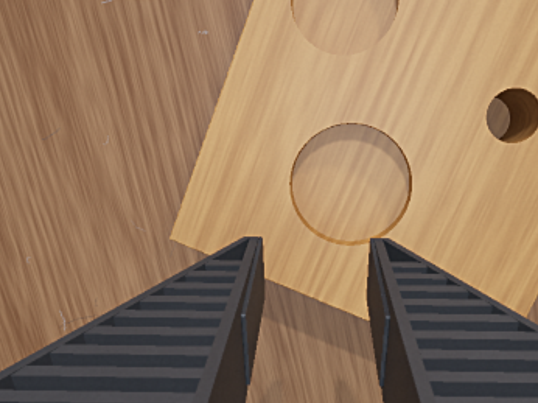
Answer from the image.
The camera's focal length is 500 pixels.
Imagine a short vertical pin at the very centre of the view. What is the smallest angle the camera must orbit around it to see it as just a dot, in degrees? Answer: 11 degrees.
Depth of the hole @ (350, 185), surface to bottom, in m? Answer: 0.01 m.
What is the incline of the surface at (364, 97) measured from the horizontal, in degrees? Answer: 0 degrees.
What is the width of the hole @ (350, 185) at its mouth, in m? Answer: 0.05 m.
